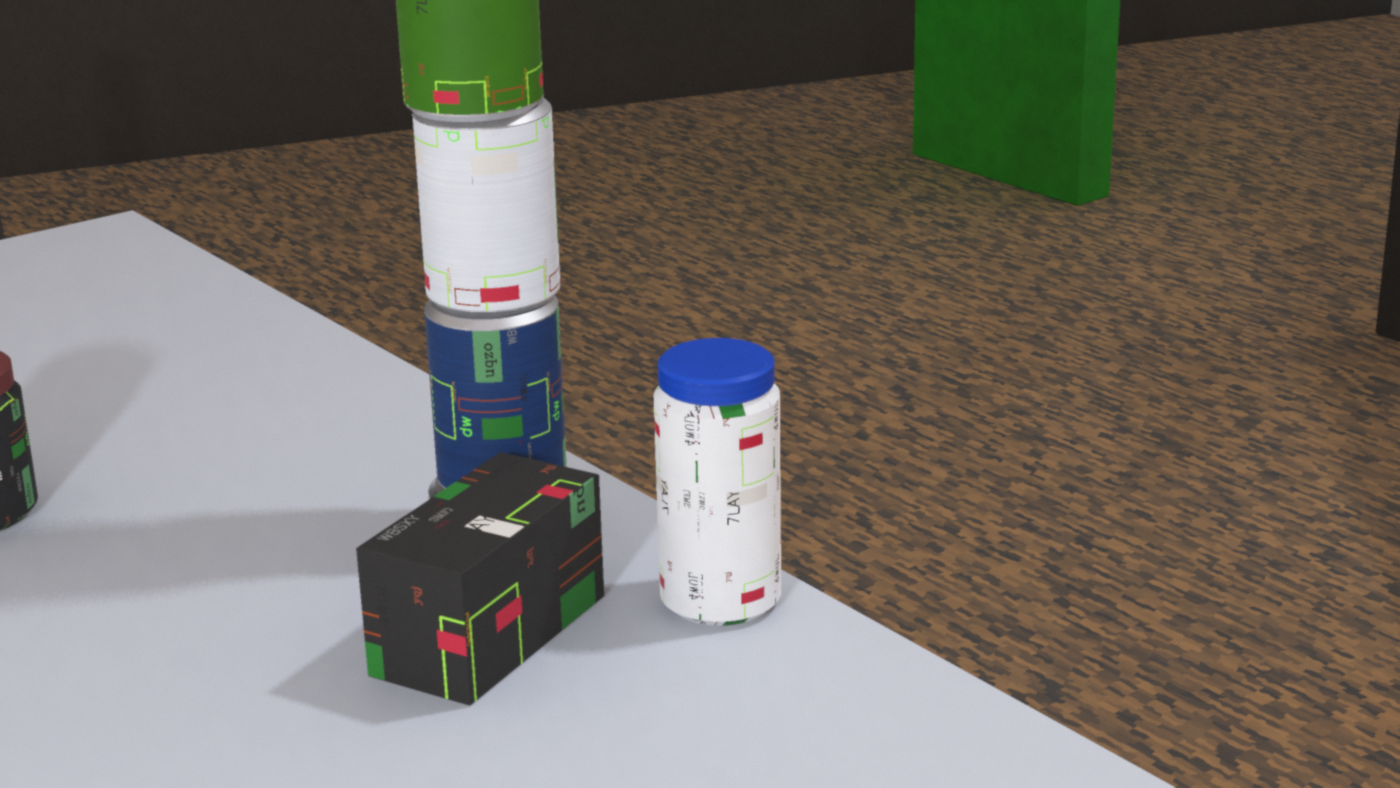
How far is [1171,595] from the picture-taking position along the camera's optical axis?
271.2 centimetres

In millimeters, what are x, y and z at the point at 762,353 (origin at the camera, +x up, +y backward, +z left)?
(21, -1116, -32)

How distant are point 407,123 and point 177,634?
12.050 ft

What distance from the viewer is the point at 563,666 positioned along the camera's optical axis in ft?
3.631

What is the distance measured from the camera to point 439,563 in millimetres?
1053

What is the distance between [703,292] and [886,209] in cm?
56.4

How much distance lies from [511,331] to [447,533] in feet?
0.436

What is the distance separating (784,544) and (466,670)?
1.815m

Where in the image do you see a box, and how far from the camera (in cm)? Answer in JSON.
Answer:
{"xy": [481, 576], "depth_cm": 106.0}

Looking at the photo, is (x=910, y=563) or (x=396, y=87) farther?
(x=396, y=87)

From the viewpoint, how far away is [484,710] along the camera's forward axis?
1.069 m

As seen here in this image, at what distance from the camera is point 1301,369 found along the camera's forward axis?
133.03 inches

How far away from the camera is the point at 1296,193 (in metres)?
4.193

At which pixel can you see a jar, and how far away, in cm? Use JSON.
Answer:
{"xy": [718, 480], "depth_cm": 110.3}

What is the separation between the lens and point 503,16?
1.098m

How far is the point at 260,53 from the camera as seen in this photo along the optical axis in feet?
14.962

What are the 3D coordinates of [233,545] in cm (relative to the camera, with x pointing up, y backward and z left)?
(-8.7, -124.1, 26.9)

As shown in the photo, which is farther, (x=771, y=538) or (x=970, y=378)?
(x=970, y=378)
